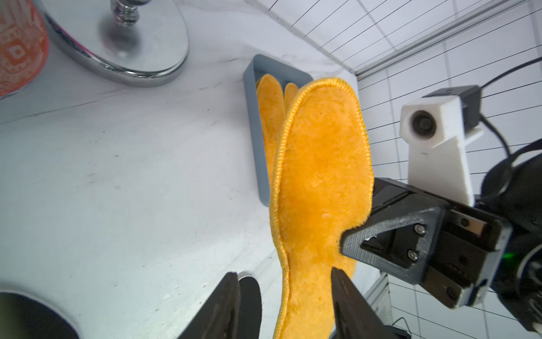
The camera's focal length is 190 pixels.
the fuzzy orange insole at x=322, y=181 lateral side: right
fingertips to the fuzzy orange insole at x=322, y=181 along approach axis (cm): 3.6
